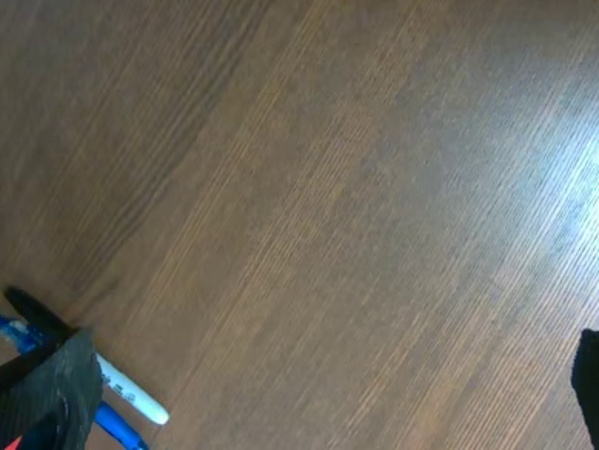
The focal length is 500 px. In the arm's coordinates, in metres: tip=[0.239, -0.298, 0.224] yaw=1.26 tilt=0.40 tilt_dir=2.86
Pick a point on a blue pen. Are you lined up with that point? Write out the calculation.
Blue pen: at (17, 332)
Where the gripper would land: (346, 215)
Offset right in the image ≈ -0.220 m
Offset up in the image ≈ -0.080 m
Image right, in the arm's axes = (cos(yaw), sin(yaw)) = (cos(1.26), sin(1.26)) = (0.306, 0.952)
Image up, in the arm's axes = (-sin(yaw), cos(yaw)) = (-0.952, 0.306)
Move = offset right × image right + offset up × image up = -0.220 × (0.306, 0.952) + (-0.080) × (-0.952, 0.306) = (0.009, -0.234) m
Target = tip + move = (0.239, -0.298) + (0.009, -0.234) = (0.248, -0.532) m
Distance to move = √(0.009² + (-0.234)²) = 0.234 m
Lined up (within 0.02 m)? 0.234 ≥ 0.02, so no
